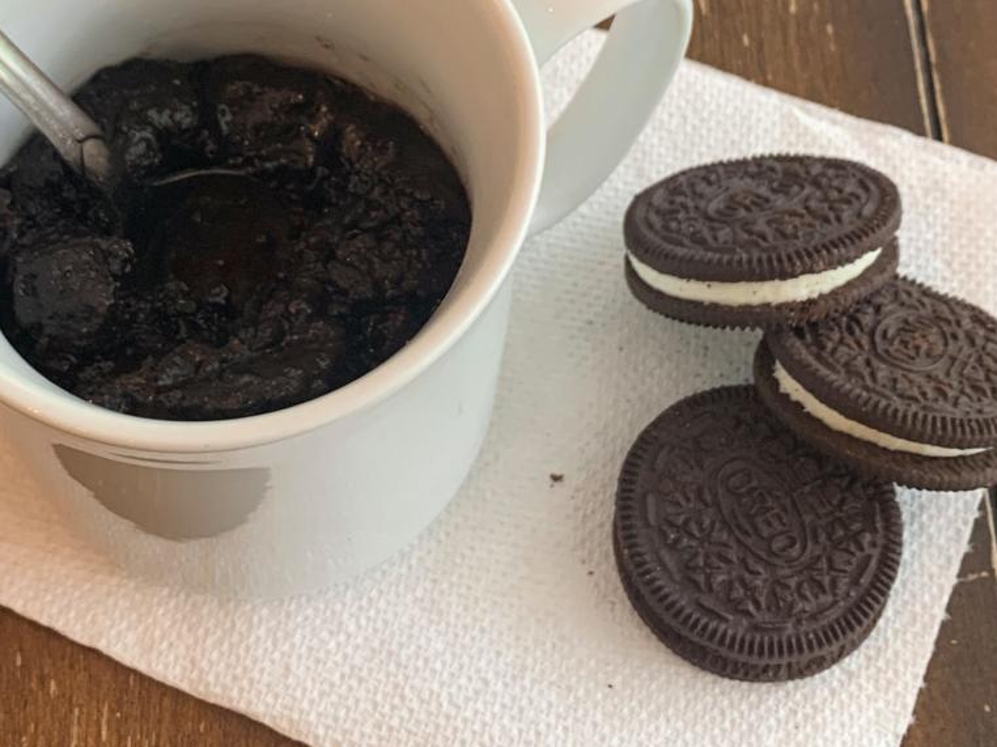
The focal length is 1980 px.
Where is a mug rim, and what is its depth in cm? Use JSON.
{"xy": [292, 416], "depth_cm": 23.4}
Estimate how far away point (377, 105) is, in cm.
29.3
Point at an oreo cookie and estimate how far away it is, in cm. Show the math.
Position in the image: (751, 542)
Edges: (639, 437), (861, 641)
Span in pixels = sqrt((861 - 639)^2 + (641 - 437)^2) = 301 px
Physical span ≈ 4.6 cm
Distance = focal length * physical span / span in pixels = 1980 * 4.6 / 301 = 30.3 cm
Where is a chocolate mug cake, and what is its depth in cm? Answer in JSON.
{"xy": [224, 240], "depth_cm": 28.5}
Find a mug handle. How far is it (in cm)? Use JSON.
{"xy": [631, 49], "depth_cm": 28.1}
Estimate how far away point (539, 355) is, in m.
0.323
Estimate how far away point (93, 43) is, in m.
0.284
